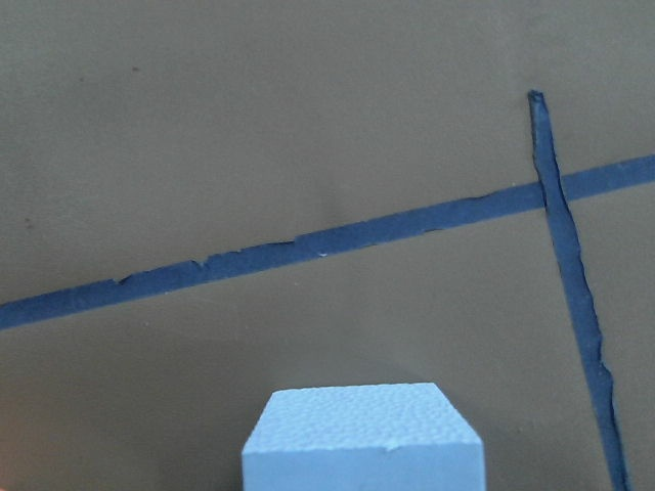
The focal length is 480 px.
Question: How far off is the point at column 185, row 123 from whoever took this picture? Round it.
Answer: 18 cm

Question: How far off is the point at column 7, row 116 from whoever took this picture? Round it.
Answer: 18 cm

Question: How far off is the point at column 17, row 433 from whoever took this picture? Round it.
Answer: 18 cm

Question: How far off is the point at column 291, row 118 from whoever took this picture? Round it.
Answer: 18 cm

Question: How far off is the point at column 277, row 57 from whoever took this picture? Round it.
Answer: 18 cm

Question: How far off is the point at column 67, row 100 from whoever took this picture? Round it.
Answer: 18 cm

